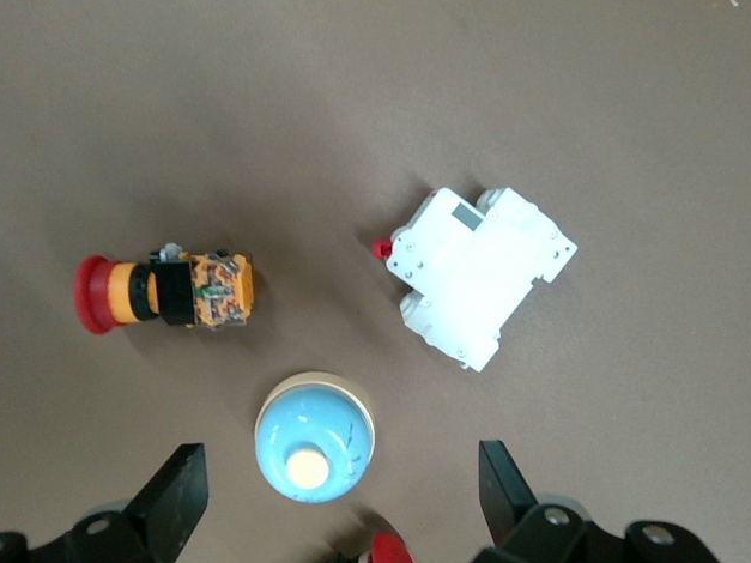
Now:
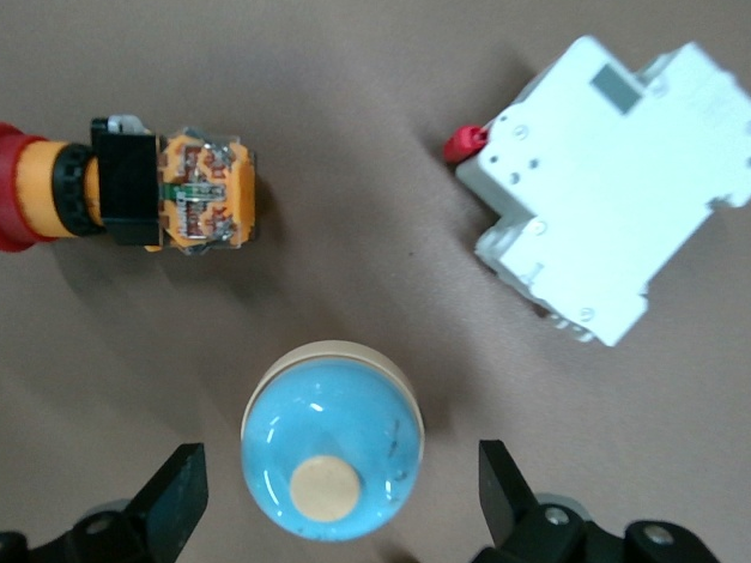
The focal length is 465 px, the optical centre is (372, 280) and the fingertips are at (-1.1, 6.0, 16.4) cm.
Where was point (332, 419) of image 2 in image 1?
[312, 424]
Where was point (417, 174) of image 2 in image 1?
[358, 261]
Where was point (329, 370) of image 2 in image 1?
[309, 393]
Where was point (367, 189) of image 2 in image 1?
[326, 273]
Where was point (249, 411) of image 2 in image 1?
[259, 422]
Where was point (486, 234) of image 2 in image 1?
[405, 298]
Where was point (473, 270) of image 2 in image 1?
[398, 322]
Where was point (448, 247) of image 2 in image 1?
[382, 306]
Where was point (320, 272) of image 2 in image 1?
[299, 328]
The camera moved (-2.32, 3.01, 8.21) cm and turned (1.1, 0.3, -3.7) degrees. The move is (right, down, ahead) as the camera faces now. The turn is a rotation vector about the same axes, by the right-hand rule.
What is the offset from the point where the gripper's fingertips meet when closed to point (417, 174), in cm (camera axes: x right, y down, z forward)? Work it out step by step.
Same point in image 1: (358, 261)
Lens distortion: small
Without the rotation = (358, 261) rotated by (-1.1, -0.3, 3.7) degrees = (357, 269)
Disparity in y = 269 - 174 = 95 px
Pixels from centre = 269 - 280 = -11 px
Depth = (focal length * move down - pixels from centre * move ahead) / disparity = (465 * 3.01 - (-11) * 8.21) / 95 = (1399.65 - (-90.31)) / 95 = 1489.96 / 95 = 15.7 cm
Right of the camera = (x - centre x) * depth / focal length = (417 - 372) * 15.7 / 465 = 1.5 cm
Down from the camera = (y - centre y) * depth / focal length = (174 - 280) * 15.7 / 465 = -3.6 cm
Offset = (right, down, depth) - fingertips = (1.5, -3.6, 15.7) - (-1.1, 6.0, 16.4) = (2.6, -9.6, -0.7) cm
Would the fingertips close on that exact spot? no
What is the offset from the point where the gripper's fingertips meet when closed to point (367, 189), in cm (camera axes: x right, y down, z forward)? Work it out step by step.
Same point in image 1: (326, 273)
Lens distortion: small
Without the rotation = (326, 273) rotated by (-1.1, -0.3, 3.7) degrees = (324, 279)
Disparity in y = 279 - 189 = 90 px
Pixels from centre = 279 - 280 = -1 px
Depth = (focal length * move down - pixels from centre * move ahead) / disparity = (465 * 3.01 - (-1) * 8.21) / 90 = (1399.65 - (-8.21)) / 90 = 1407.86 / 90 = 15.6 cm
Right of the camera = (x - centre x) * depth / focal length = (367 - 372) * 15.6 / 465 = -0.2 cm
Down from the camera = (y - centre y) * depth / focal length = (189 - 280) * 15.6 / 465 = -3.1 cm
Offset = (right, down, depth) - fingertips = (-0.2, -3.1, 15.6) - (-1.1, 6.0, 16.4) = (0.9, -9.1, -0.8) cm
Would the fingertips close on that exact spot? no
